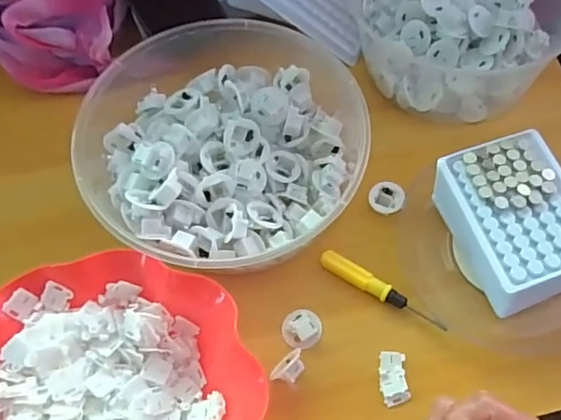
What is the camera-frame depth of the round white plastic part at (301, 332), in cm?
43.1
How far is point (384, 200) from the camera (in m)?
0.477
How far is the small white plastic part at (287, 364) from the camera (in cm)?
41.2
